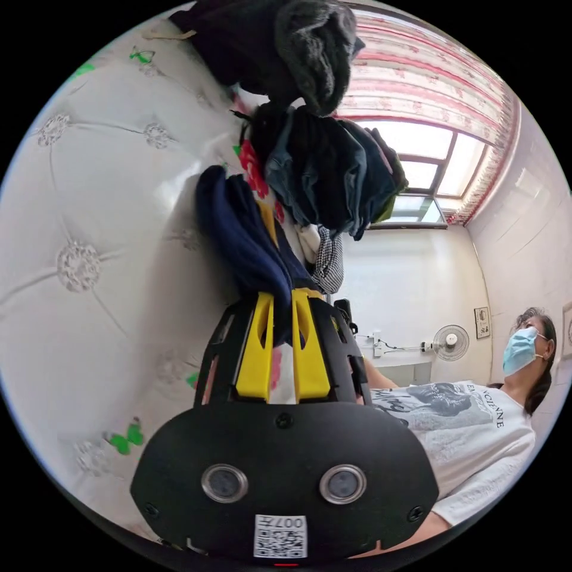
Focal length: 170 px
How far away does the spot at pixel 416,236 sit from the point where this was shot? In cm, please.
Roughly 174.6 cm.
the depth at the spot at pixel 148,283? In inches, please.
I'd estimate 4.0 in.
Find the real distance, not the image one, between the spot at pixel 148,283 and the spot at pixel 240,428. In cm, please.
12.1 cm
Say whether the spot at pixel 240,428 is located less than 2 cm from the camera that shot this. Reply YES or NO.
NO.
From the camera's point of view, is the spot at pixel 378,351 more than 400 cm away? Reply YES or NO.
NO.
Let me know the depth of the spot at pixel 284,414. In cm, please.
Looks like 4.8 cm.
